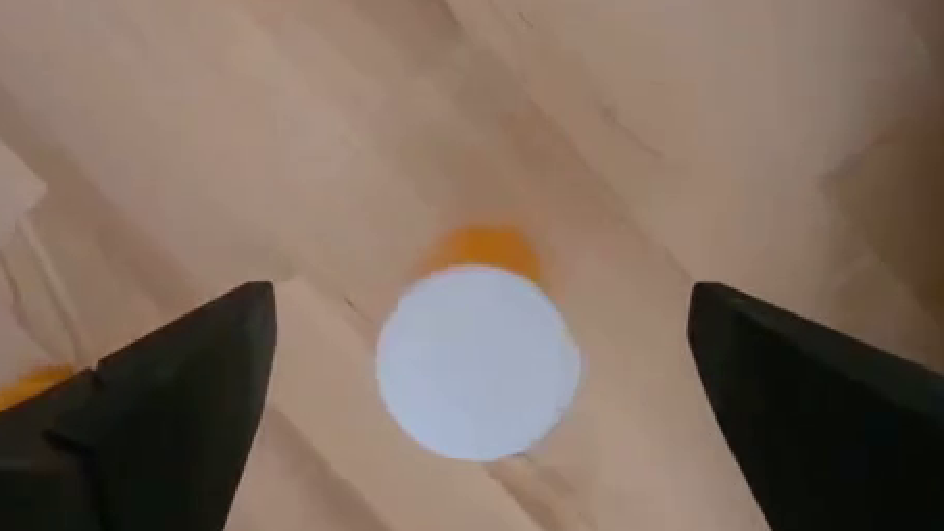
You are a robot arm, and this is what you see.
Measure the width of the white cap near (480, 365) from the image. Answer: ~4.4 cm
